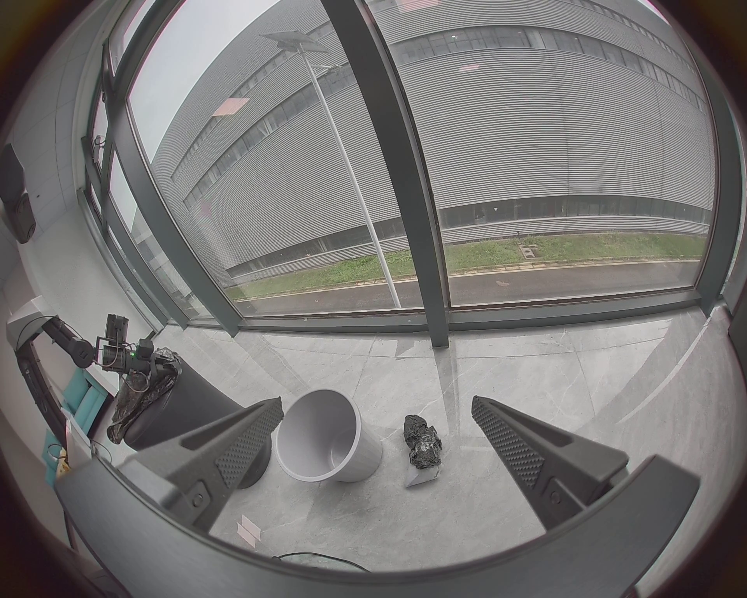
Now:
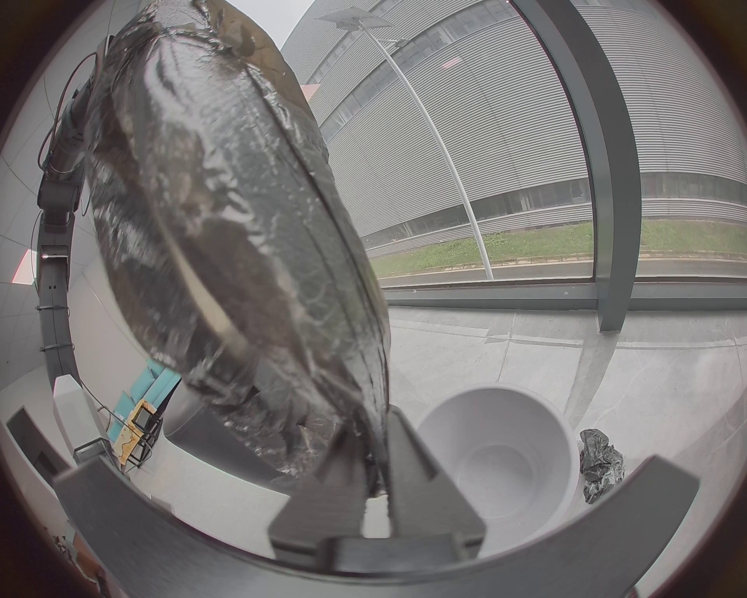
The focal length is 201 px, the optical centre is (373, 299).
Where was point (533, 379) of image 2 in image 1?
[379, 384]
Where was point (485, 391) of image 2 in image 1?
[320, 391]
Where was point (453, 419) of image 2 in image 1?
[308, 410]
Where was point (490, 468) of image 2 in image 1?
[349, 445]
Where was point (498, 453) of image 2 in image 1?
[354, 434]
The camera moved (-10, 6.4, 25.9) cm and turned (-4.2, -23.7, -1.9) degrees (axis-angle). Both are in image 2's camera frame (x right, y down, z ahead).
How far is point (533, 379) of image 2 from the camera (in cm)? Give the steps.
In image 1: (379, 384)
Lens distortion: too large to triangulate
Depth by eye ≈ 40.1 cm
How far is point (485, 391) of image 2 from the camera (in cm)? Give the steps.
In image 1: (320, 391)
Lens distortion: too large to triangulate
Depth by eye ≈ 25.8 cm
